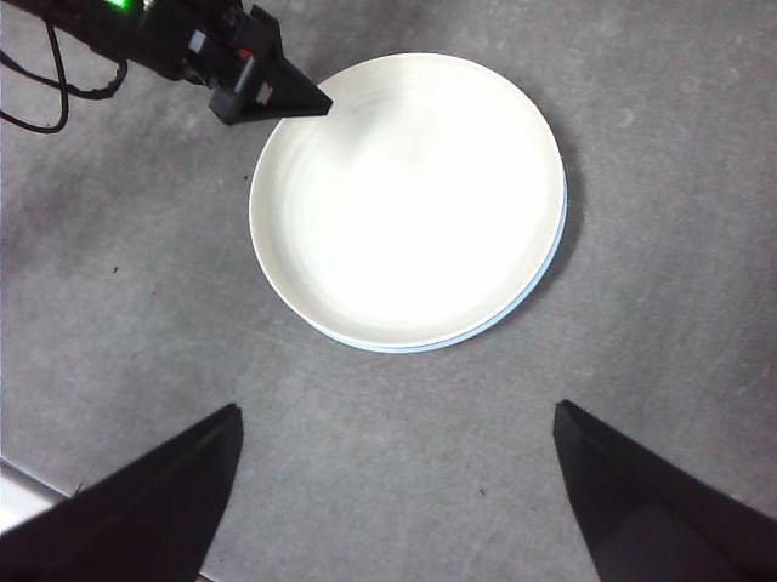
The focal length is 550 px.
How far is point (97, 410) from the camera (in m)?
0.39
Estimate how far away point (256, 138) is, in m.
0.43
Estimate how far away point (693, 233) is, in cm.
33.3
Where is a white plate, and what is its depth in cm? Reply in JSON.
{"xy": [407, 195], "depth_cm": 37.8}
